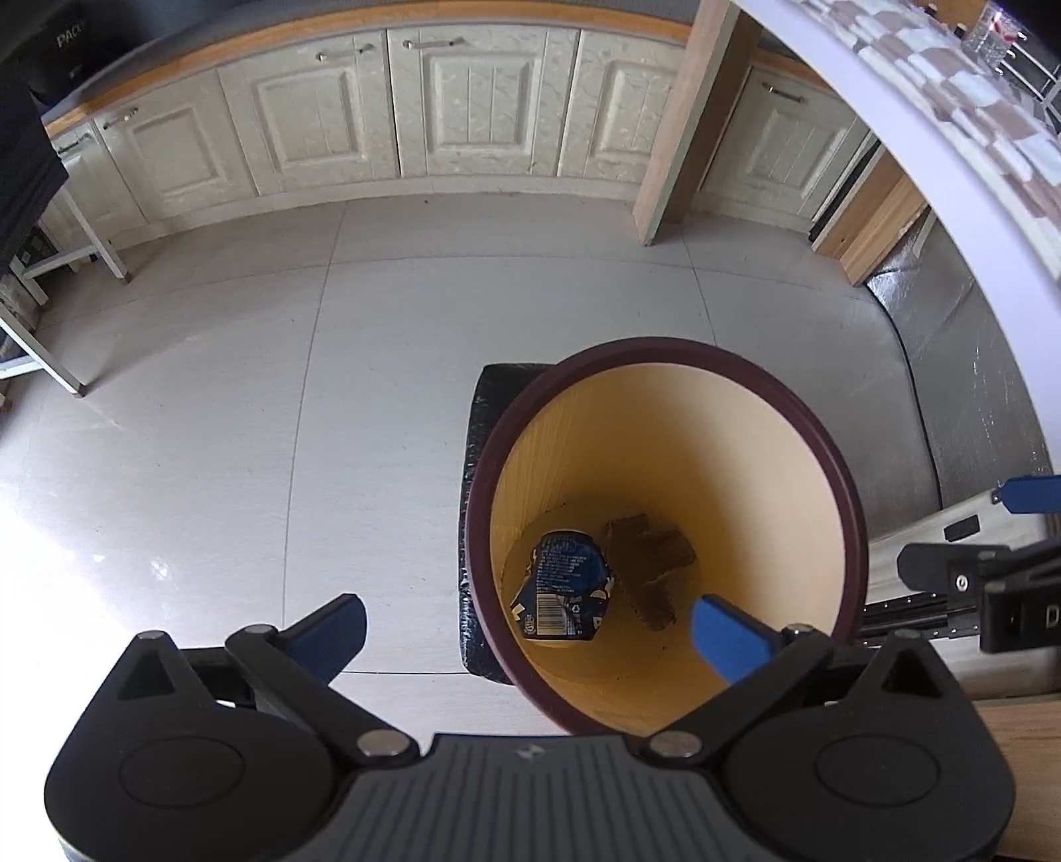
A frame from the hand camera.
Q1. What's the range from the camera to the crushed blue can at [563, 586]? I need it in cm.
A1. About 44.1 centimetres.

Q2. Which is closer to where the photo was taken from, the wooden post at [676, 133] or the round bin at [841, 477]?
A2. The round bin is closer.

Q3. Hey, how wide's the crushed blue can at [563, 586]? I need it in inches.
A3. Best guess: 3.1 inches.

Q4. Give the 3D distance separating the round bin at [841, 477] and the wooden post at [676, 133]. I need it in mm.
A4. Somewhere around 786 millimetres.

